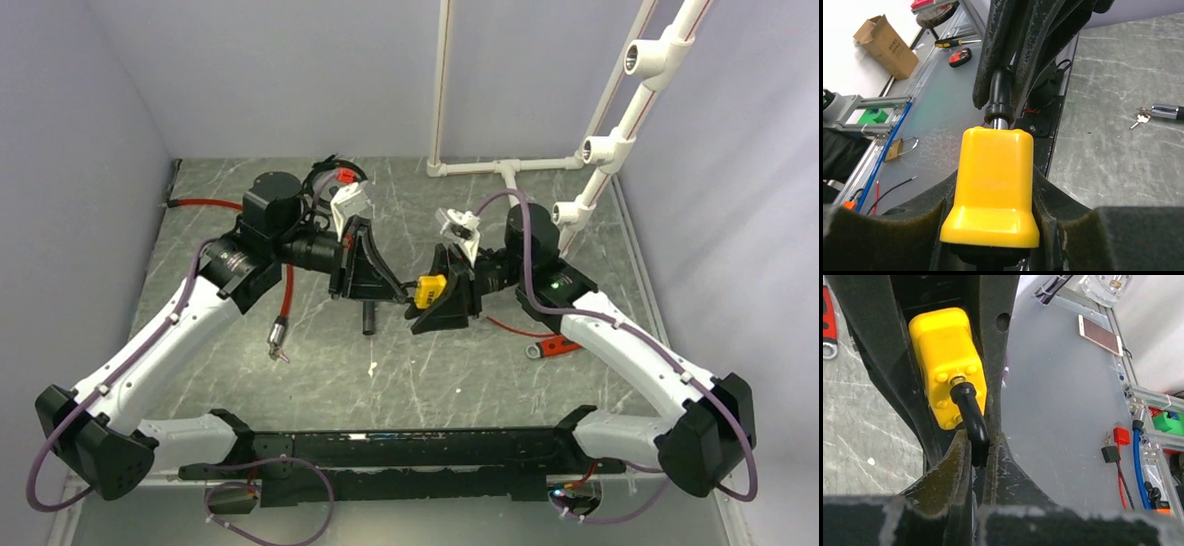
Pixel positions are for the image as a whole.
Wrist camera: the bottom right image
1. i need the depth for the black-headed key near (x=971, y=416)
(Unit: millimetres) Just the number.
134
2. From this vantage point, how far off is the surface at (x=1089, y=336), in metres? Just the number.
0.886
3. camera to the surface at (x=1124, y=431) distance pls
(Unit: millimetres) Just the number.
756
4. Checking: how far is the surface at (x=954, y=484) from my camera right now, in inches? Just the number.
3.4
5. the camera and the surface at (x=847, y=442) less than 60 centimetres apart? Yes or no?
yes
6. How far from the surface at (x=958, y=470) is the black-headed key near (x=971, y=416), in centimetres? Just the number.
4.0
